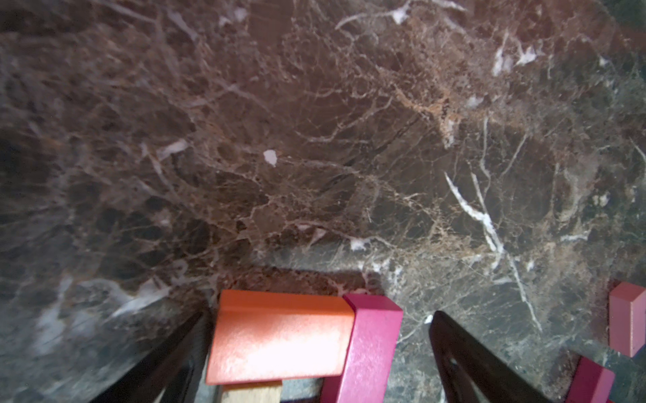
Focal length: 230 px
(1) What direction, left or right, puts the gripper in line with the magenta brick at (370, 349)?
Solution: right
